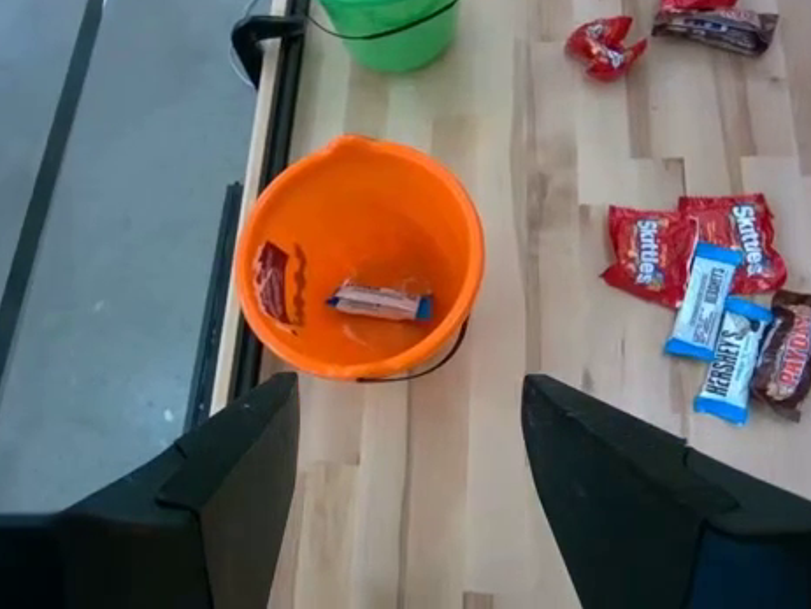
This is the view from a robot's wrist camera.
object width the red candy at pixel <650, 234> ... 2.2in.
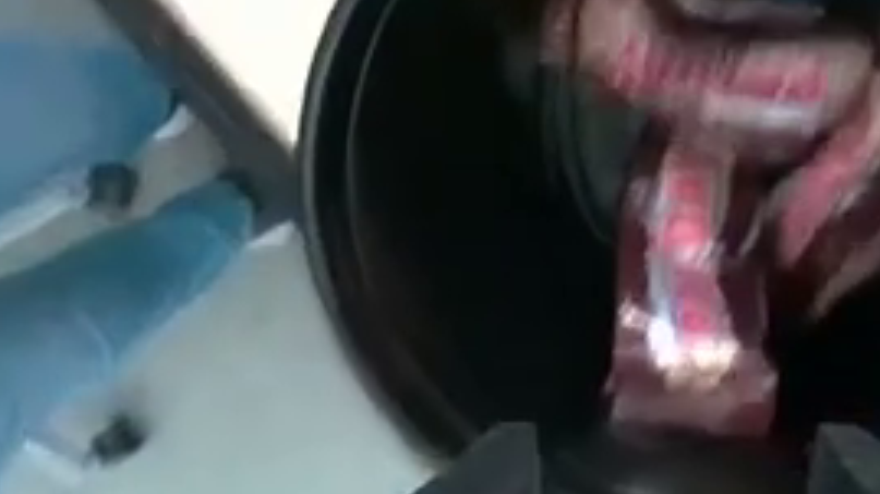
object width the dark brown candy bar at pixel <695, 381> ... 1.4in.
